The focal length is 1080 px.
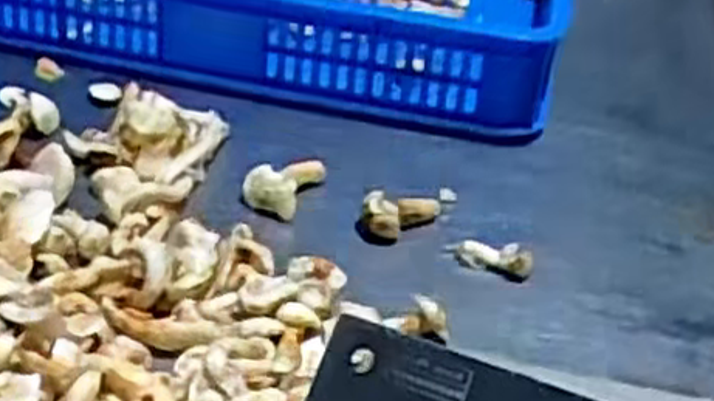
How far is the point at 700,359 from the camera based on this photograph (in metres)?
0.728

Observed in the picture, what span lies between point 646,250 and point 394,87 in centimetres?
24.3

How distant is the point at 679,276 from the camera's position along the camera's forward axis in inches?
31.34

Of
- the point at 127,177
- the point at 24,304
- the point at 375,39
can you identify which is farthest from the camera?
the point at 375,39

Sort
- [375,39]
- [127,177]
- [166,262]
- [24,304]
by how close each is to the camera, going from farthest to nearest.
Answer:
1. [375,39]
2. [127,177]
3. [166,262]
4. [24,304]

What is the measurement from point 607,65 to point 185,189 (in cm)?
44.4

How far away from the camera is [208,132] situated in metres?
0.832

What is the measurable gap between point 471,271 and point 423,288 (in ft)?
0.153

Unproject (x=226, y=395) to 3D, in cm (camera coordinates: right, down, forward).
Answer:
(-7.4, 11.0, 61.6)

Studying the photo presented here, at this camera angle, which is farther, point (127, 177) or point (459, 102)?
point (459, 102)

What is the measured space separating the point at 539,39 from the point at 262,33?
22.4cm

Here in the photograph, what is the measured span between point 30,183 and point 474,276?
12.51 inches

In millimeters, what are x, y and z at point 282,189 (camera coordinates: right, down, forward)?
(-55, -8, 802)

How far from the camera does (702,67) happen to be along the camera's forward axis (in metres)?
1.250

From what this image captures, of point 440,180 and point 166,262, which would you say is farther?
point 440,180

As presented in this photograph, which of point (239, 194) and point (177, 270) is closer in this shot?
point (177, 270)

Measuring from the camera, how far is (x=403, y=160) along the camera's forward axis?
33.92 inches

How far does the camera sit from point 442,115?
91.4 cm

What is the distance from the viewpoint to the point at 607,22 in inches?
42.04

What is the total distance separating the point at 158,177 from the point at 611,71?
465 mm

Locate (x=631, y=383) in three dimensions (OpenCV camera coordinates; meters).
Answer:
(0.169, 0.113, 0.701)

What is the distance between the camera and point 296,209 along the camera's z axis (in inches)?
31.48

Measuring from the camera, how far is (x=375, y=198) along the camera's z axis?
78.7 centimetres
